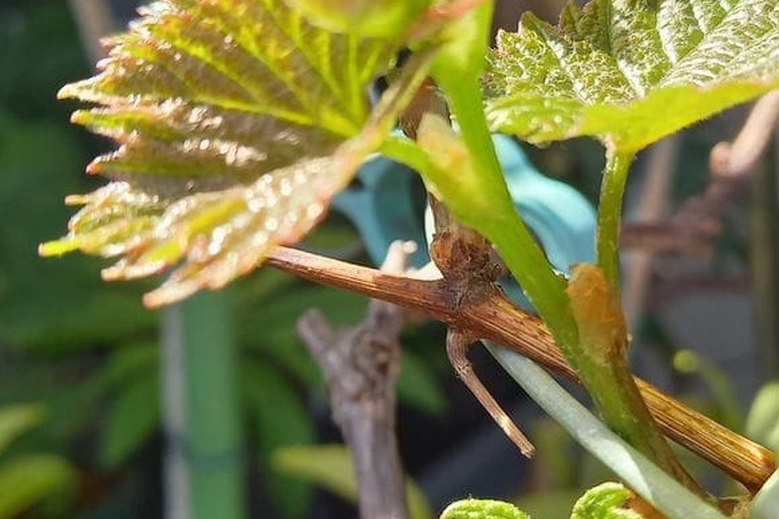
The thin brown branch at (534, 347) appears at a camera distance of 0.15m.
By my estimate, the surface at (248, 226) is 0.12m from the camera.
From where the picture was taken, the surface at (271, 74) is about 0.13m away.
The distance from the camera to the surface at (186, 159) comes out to 0.13m.
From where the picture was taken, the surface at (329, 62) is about 0.13m away.
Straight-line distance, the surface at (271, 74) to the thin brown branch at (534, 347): 0.04m.
